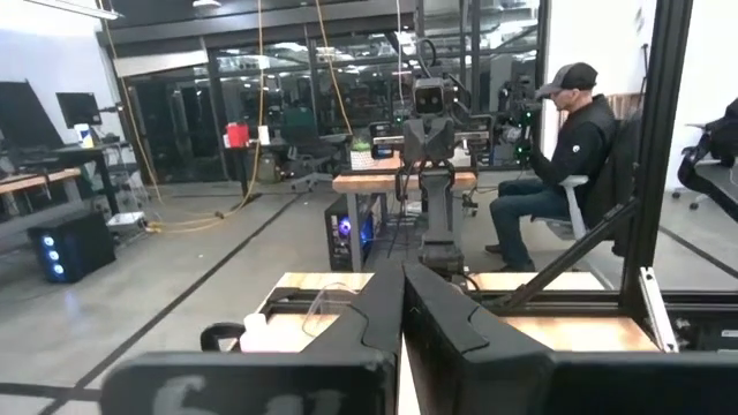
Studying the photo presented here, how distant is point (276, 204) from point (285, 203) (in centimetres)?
12.5

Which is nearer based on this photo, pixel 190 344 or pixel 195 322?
pixel 190 344

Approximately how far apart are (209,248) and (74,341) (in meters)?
1.33

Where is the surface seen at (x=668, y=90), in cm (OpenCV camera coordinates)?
(46.7, -19.0, 58.1)

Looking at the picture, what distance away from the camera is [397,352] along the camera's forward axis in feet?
0.19

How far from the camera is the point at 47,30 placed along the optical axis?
12.937ft

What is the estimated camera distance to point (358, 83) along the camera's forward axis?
15.139ft

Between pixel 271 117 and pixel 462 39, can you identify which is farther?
pixel 271 117

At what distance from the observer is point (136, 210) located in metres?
4.16

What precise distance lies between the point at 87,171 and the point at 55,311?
5.406 feet

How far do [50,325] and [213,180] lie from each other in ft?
9.97

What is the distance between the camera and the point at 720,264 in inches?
97.23

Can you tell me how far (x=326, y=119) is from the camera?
4734 mm

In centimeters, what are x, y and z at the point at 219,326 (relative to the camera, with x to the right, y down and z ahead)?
(-28.7, 21.8, 70.1)

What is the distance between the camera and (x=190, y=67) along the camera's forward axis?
4.78 meters

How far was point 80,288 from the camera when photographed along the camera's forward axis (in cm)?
281.5

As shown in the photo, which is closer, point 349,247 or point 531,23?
point 349,247

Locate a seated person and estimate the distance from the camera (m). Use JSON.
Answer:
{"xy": [566, 161], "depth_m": 1.916}
